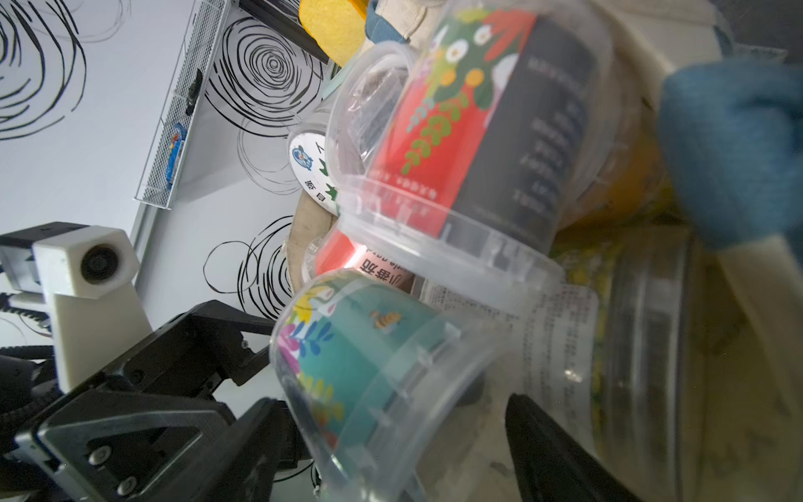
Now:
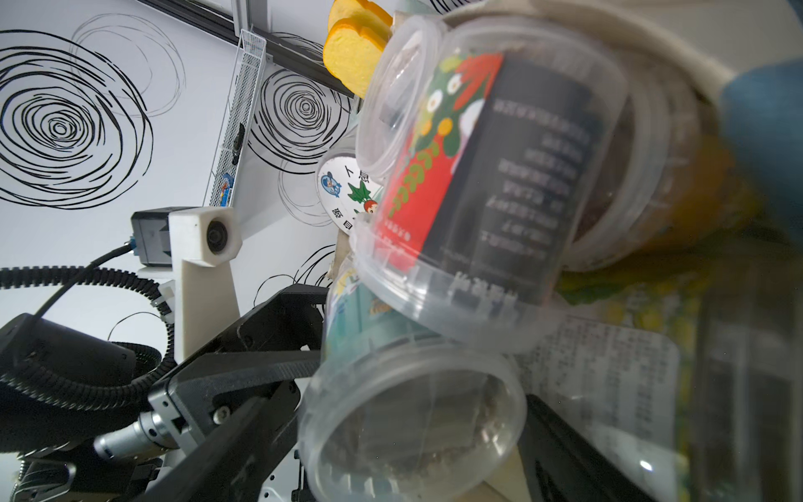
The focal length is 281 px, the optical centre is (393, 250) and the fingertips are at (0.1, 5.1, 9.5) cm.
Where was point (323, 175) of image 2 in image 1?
[295, 148]
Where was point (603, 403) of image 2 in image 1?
[540, 346]
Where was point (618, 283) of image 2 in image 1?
[558, 250]
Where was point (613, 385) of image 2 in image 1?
[548, 330]
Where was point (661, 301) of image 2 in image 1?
[587, 262]
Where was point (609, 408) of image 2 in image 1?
[544, 349]
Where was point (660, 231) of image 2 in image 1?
[599, 207]
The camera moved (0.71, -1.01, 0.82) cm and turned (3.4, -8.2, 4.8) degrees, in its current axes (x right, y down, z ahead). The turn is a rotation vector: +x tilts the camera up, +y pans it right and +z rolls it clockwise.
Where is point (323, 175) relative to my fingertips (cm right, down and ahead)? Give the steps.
Same point in image 1: (295, 148)
Lens distortion: small, but non-square pixels can throw off triangulation
Depth ≈ 19.4 cm
Right of the camera ≈ -4.8 cm
Down from the camera ≈ -4.8 cm
Offset = (right, down, depth) - fingertips = (-4.8, -4.8, 19.4) - (0.1, 5.1, 9.5) = (-4.9, -9.9, 9.9) cm
Between the fingers? no
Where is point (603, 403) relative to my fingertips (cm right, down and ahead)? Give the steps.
Same point in image 1: (540, 346)
Lens distortion: small
Corrected for the turn = (540, 346) rotated by (-3.4, 8.2, -4.8) degrees = (610, 359)
Parallax in y = 359 - 403 = -44 px
Pixels from centre = 359 - 250 = 109 px
Depth = (focal length × move down - pixels from centre × move ahead) / parallax = (281 × (-1.01) - 109 × 0.82) / (-44) = (-283.81 - 89.38) / (-44) = -373.19 / (-44) = 8.5 cm
Right of the camera ≈ 6.4 cm
Down from the camera ≈ 4.3 cm
Offset = (right, down, depth) - fingertips = (6.4, 4.3, 8.5) - (0.1, 5.1, 9.5) = (6.3, -0.8, -1.0) cm
Between the fingers? no
